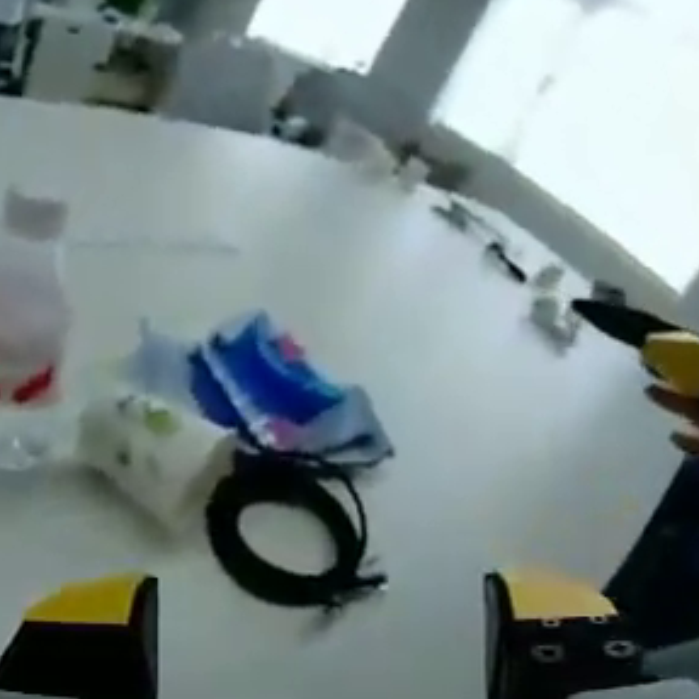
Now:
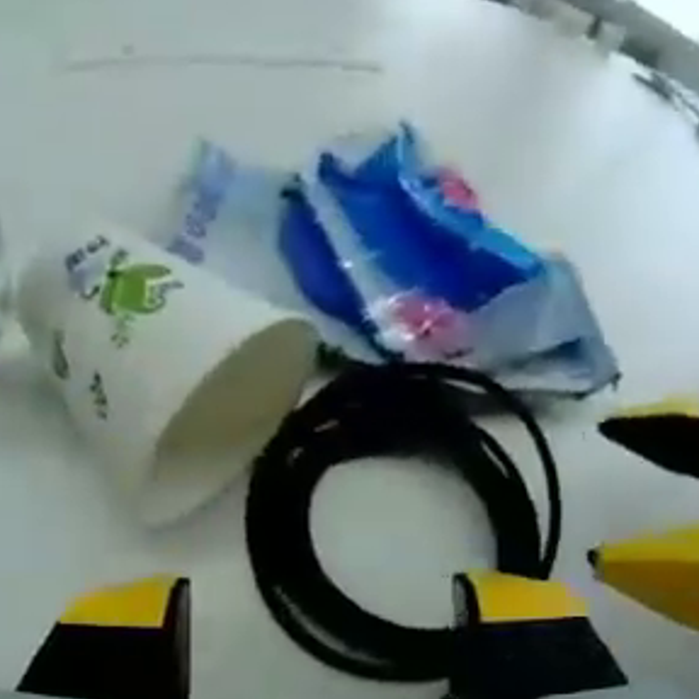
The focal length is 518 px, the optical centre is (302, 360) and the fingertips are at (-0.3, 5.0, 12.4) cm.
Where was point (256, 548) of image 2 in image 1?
[219, 546]
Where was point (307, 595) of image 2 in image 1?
[247, 567]
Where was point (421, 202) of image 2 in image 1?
[273, 364]
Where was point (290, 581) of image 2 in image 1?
[236, 560]
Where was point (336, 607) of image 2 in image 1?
[263, 571]
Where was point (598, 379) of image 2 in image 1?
[379, 454]
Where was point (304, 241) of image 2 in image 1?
[208, 388]
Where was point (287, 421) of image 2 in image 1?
[220, 485]
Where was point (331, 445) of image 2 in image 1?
[244, 497]
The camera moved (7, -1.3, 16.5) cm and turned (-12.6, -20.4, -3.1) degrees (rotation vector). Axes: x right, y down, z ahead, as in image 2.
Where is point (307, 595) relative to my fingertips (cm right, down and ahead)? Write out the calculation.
Same point in image 1: (247, 567)
Lens distortion: large, but it has little effect on this depth
With the camera's turn undone = (247, 567) rotated by (12.6, 20.4, 3.1) degrees = (425, 448)
Parallax in y = 448 − 595 = -147 px
Pixels from centre = 448 − 360 = 88 px
Depth = (focal length × move down − pixels from centre × move ahead) ÷ parallax = (518 × (-1.3) − 88 × 16.5) ÷ (-147) = (-673.4 − 1452) ÷ (-147) = -2125.4 ÷ (-147) = 14.5 cm
Right of the camera ≈ 0.1 cm
Down from the camera ≈ 7.1 cm
Offset = (right, down, depth) − fingertips = (0.1, 7.1, 14.5) − (-0.3, 5.0, 12.4) = (0.4, 2.1, 2.1) cm
If I closed now, would that point be between the fingertips? no
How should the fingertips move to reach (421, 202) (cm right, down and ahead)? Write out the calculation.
Same point in image 1: (273, 364)
Lens distortion: too large to triangulate
Depth ≈ 22.2 cm
Right of the camera ≈ 5.3 cm
Down from the camera ≈ -7.1 cm
Offset = (right, down, depth) − fingertips = (5.3, -7.1, 22.2) − (-0.3, 5.0, 12.4) = (5.6, -12.1, 9.8) cm
If I closed now, would that point be between the fingertips? no
